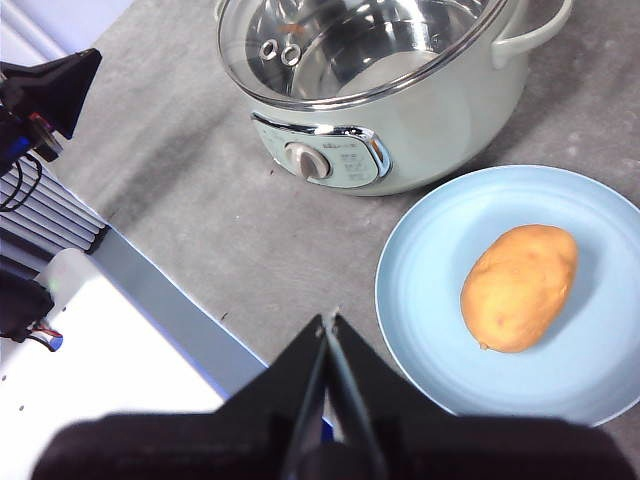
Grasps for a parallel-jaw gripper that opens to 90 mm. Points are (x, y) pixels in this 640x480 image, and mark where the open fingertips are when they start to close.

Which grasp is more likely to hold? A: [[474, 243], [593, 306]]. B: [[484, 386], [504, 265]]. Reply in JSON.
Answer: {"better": "A", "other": "finger_hits_object"}

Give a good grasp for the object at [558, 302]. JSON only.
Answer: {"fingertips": [[467, 257], [574, 325]]}

